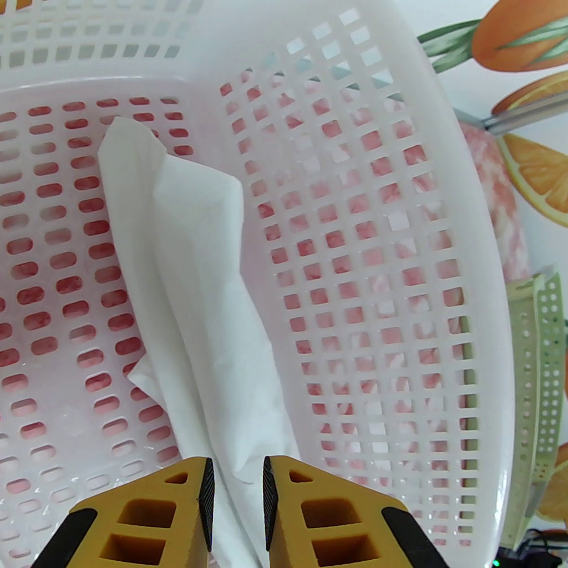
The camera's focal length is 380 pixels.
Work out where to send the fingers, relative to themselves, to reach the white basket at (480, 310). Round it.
9 centimetres to the right, 2 centimetres up and 3 centimetres forward in the gripper frame.

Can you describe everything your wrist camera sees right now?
A white cloth lies folded lengthwise in a white plastic basket with many small holes, and pink shows through the holes. My yellow and black gripper fingers are at the bottom of the view, on either side of the cloth. Outside the basket there is a surface printed with oranges and other orange shapes, along with a pale green perforated container.

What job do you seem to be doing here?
I seem to be picking up a white cloth from the basket or placing it there.

